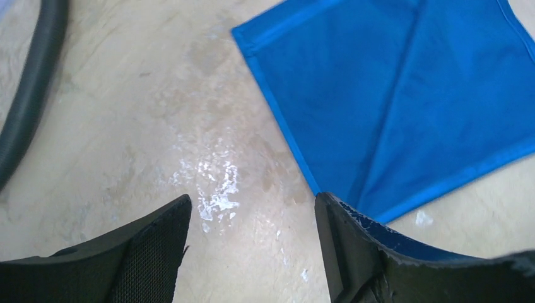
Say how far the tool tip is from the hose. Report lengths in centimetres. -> 30.4
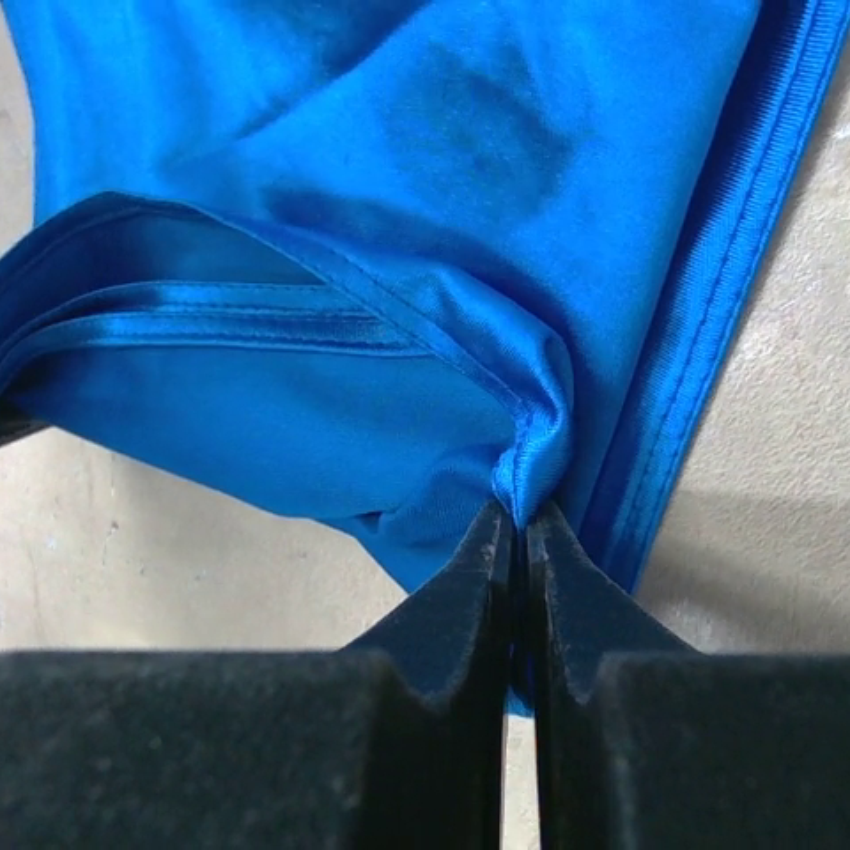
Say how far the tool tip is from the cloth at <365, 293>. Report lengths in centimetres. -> 5.5
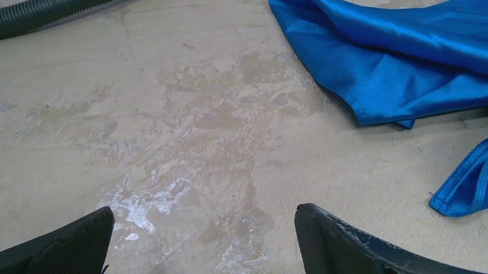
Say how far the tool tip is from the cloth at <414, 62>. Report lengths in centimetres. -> 20.3
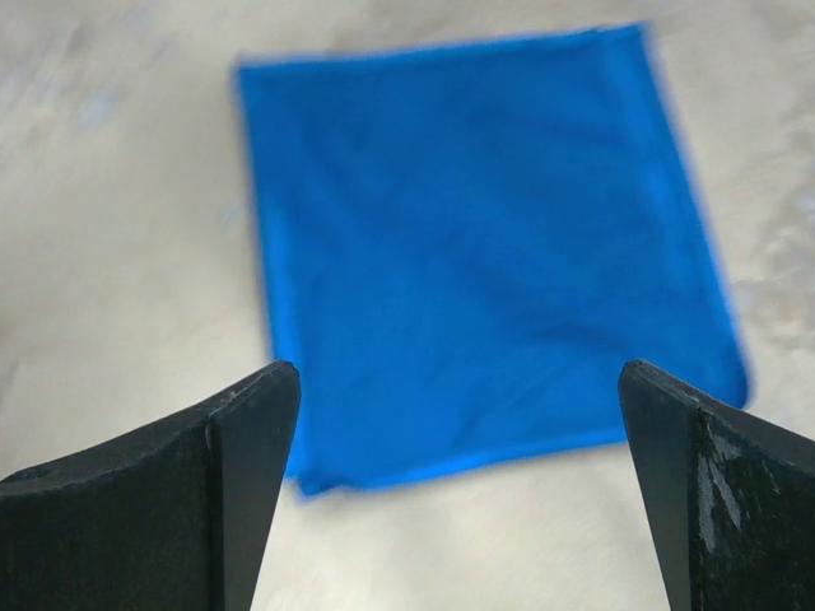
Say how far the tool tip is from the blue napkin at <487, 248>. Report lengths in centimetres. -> 17.0
